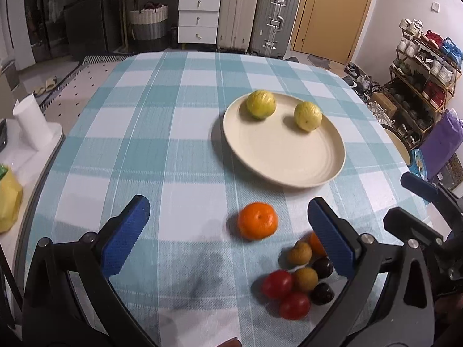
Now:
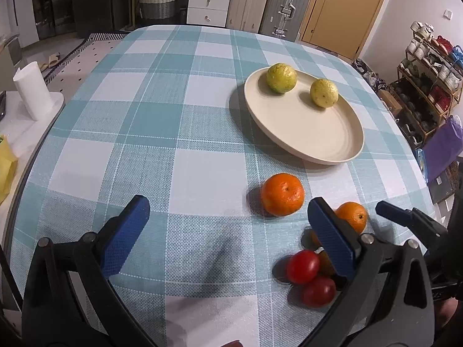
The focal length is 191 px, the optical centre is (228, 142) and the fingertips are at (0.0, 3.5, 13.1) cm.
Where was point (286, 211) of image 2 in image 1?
[260, 237]
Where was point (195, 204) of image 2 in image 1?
[181, 231]
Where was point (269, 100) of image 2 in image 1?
[249, 128]
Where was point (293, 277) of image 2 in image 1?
[269, 293]
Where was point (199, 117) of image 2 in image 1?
[184, 150]
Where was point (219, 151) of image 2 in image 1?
[201, 183]
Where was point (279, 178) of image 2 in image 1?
[253, 207]
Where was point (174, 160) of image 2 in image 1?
[161, 193]
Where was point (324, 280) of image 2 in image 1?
[299, 296]
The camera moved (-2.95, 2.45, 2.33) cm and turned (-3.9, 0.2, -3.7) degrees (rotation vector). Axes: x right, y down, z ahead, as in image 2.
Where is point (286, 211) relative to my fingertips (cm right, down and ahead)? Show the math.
Same point in image 1: (260, 237)
Lens distortion: too large to triangulate
Depth ≈ 17.3 cm
Right of the camera ≈ 5.7 cm
Down from the camera ≈ 6.8 cm
From the fingertips = (right, down, depth) - fingertips = (5.7, 6.8, 17.3) - (0.0, 3.5, 13.1) = (5.7, 3.3, 4.2) cm
Would closing now pinch that exact spot? no
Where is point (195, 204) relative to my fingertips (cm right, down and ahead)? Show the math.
Same point in image 1: (181, 231)
Lens distortion: too large to triangulate
Depth ≈ 19.0 cm
Right of the camera ≈ -3.5 cm
Down from the camera ≈ 6.4 cm
From the fingertips = (right, down, depth) - fingertips = (-3.5, 6.4, 19.0) - (0.0, 3.5, 13.1) = (-3.5, 2.9, 5.9) cm
Would closing now pinch that exact spot? no
